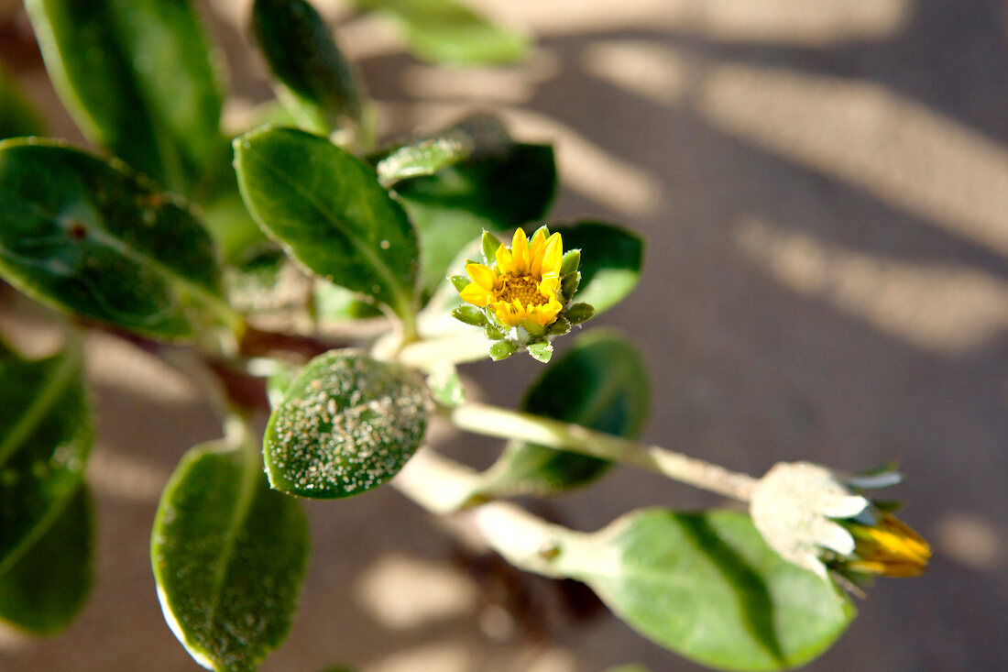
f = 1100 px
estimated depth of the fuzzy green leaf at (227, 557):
5.6 inches
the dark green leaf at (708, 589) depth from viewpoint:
5.8 inches
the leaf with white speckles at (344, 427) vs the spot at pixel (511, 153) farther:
the spot at pixel (511, 153)
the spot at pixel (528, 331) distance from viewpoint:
4.2 inches
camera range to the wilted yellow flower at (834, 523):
4.9 inches
